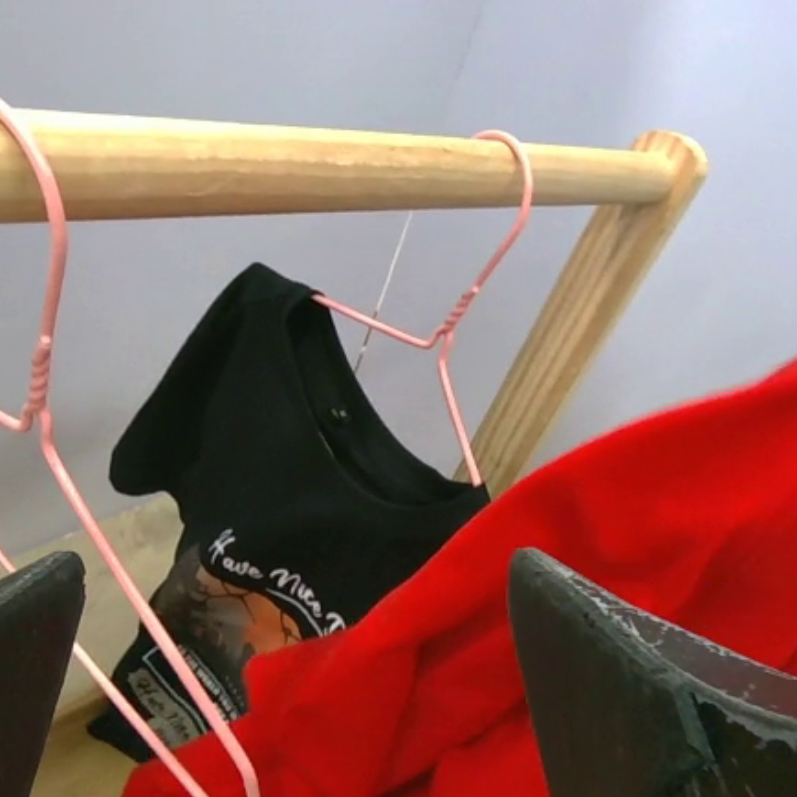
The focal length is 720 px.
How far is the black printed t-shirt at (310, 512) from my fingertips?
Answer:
About 30.7 cm.
